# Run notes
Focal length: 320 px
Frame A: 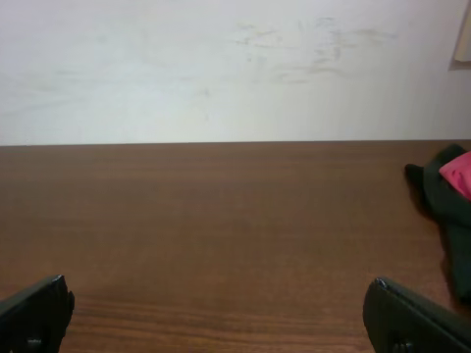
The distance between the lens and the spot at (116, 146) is 63 cm.
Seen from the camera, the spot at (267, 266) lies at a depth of 34 cm.
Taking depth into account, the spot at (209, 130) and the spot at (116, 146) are 19 cm apart.
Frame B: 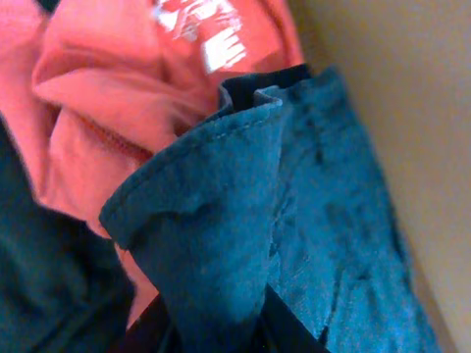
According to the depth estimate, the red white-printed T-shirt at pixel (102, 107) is 12 cm from the camera.
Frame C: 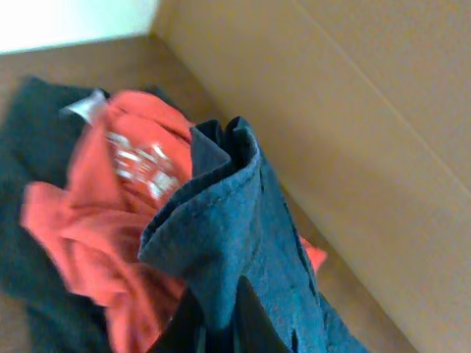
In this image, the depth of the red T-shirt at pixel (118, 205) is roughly 28 cm.
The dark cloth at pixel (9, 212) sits 26 cm from the camera.
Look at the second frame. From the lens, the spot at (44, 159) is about 12 cm away.
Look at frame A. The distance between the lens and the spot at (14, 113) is 62 cm.
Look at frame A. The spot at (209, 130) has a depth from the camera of 63 cm.
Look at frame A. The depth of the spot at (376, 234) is 39 cm.
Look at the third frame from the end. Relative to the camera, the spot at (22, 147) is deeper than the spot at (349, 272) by 31 cm.
